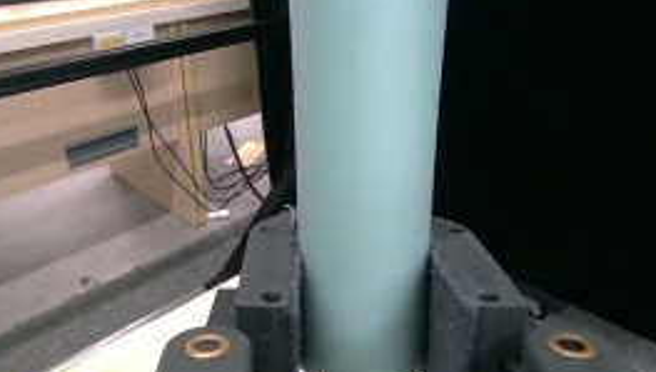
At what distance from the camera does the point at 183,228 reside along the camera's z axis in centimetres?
174.4

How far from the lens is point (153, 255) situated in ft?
5.287

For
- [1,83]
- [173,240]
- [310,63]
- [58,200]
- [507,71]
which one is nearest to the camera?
[310,63]

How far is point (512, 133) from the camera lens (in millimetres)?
822

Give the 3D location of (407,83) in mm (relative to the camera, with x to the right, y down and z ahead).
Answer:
(11, -15, 80)

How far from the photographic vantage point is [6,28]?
1.165 metres

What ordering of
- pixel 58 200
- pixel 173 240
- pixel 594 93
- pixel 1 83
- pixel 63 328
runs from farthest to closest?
pixel 58 200, pixel 173 240, pixel 63 328, pixel 1 83, pixel 594 93

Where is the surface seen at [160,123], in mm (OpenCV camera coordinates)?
(-482, -178, 1552)

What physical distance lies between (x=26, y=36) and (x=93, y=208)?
800 millimetres

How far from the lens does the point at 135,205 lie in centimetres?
186.2

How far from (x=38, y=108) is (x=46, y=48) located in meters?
0.155

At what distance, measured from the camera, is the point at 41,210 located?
1.824m

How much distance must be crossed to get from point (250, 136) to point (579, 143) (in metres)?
1.561

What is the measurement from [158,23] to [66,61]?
16.21 inches

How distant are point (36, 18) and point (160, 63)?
0.342 meters

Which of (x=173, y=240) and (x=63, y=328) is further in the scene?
(x=173, y=240)

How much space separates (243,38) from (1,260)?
100.6 cm

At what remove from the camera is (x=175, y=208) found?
1803mm

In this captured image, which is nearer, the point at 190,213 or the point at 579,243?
the point at 579,243

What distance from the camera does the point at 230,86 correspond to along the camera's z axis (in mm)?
1685

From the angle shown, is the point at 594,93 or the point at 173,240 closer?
the point at 594,93

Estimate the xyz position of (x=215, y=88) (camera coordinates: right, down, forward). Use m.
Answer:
(-0.341, -0.291, 1.646)

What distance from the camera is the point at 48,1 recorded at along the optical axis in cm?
137.5
